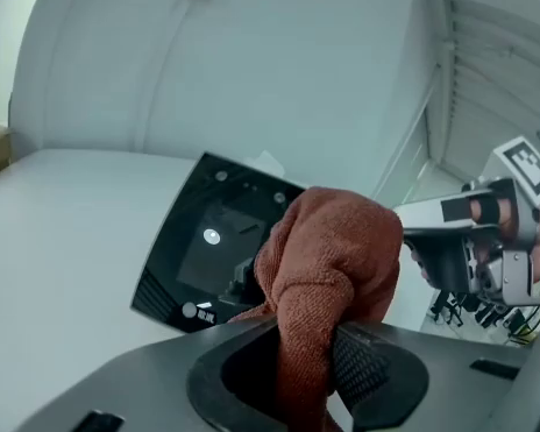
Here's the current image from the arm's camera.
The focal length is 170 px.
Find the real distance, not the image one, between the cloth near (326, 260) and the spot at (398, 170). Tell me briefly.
Best guess: 325cm.

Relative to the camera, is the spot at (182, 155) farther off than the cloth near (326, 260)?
yes

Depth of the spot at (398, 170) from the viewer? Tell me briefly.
Close to 243cm.

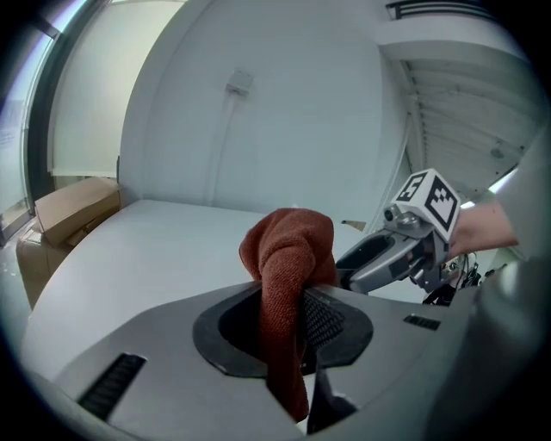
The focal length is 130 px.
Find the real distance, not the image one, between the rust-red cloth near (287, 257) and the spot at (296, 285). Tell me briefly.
Best guess: 2cm.

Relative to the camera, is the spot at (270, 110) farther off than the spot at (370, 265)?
yes

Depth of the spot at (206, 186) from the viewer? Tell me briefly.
Close to 48cm.

